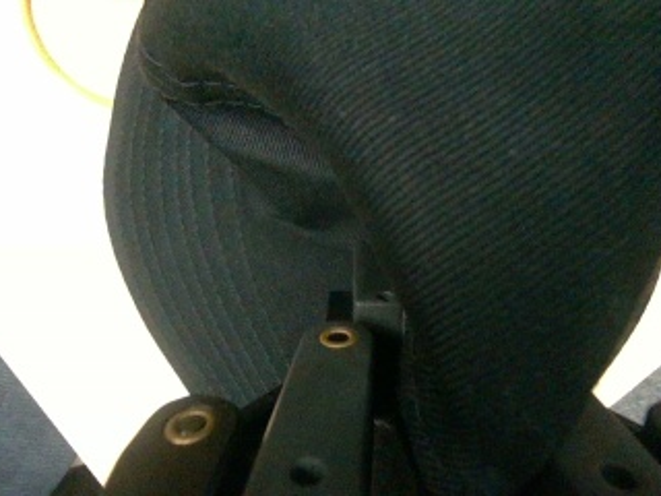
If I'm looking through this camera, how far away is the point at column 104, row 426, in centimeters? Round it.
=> About 31 cm.
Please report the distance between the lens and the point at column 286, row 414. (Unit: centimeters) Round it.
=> About 6 cm.
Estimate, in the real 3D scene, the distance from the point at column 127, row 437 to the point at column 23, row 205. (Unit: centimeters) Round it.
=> About 18 cm.
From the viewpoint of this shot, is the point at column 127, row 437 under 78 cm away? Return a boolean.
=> True
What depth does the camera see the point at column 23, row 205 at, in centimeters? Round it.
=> About 32 cm.
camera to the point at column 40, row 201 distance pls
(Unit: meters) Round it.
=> About 0.32 m.
